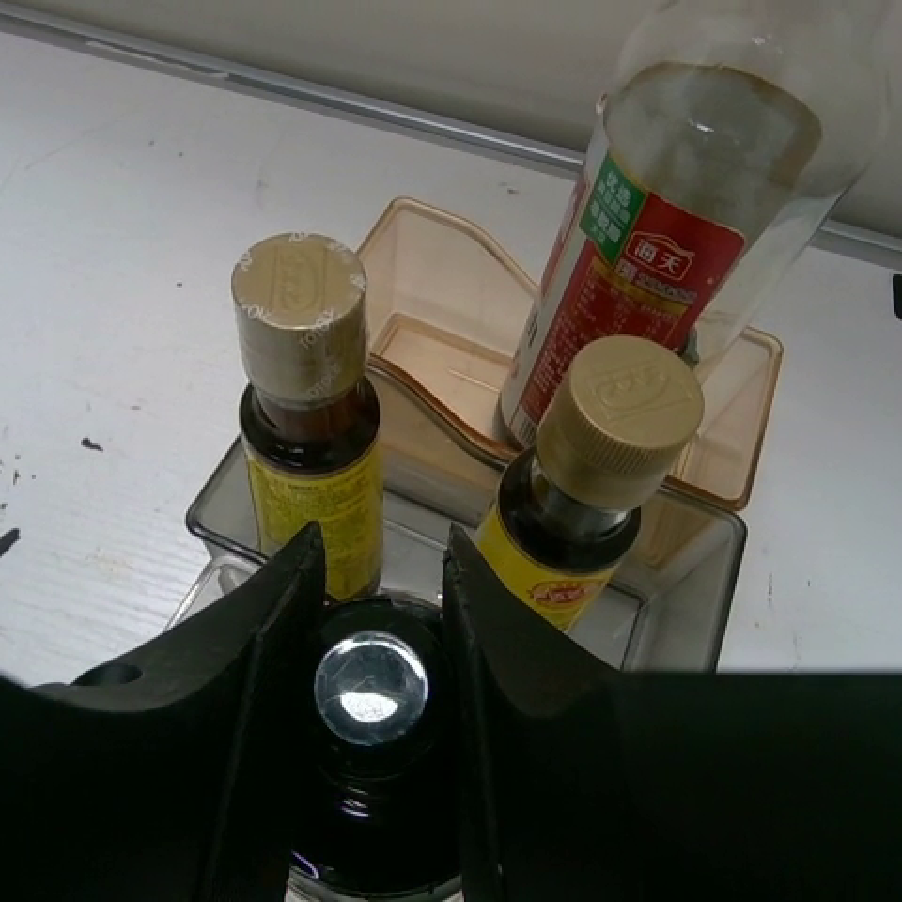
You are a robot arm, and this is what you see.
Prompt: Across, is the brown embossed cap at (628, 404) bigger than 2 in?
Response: no

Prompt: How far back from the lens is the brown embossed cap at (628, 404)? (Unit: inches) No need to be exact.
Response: around 6 in

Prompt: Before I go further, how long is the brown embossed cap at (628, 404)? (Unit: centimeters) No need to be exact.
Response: around 4 cm

